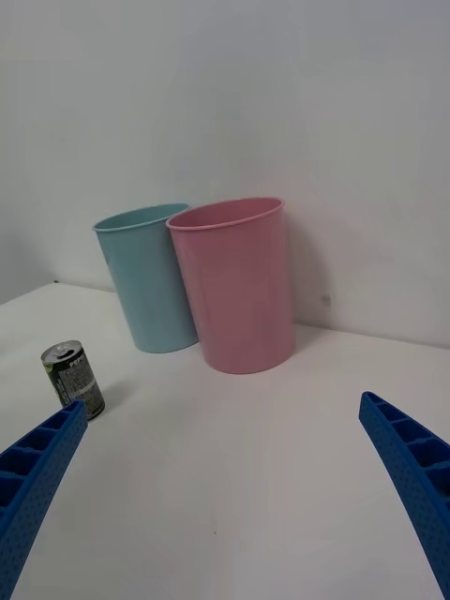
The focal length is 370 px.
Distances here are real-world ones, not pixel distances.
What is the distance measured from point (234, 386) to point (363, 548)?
0.254 meters

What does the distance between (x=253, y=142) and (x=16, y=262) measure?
1069 millimetres

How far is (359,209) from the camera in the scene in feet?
1.648

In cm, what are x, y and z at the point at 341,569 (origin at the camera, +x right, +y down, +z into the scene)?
(9.4, 20.8, 28.4)

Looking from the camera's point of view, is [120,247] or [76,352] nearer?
[76,352]

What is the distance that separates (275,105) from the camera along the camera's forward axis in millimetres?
510

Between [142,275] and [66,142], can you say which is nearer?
[142,275]

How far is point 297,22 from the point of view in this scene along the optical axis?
44.8cm

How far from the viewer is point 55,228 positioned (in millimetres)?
1022

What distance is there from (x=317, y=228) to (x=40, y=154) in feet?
2.436

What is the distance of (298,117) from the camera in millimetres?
498

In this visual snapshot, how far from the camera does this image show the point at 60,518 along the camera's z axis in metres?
0.369

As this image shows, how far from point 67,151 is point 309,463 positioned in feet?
2.705

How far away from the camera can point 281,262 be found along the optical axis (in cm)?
49.9

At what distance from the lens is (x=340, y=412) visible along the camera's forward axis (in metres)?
0.435

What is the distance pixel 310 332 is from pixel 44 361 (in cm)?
40.1

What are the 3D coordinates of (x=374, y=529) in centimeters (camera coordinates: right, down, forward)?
(12.9, 19.1, 30.7)

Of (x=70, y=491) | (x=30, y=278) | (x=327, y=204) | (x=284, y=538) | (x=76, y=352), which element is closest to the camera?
(x=284, y=538)

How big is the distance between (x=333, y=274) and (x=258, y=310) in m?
0.152

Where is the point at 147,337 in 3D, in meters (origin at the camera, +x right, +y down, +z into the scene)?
(-0.124, 0.060, 0.624)

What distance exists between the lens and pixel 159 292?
58.4 centimetres

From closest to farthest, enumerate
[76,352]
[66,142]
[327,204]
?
[76,352] → [327,204] → [66,142]

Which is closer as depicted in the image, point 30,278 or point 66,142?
point 66,142
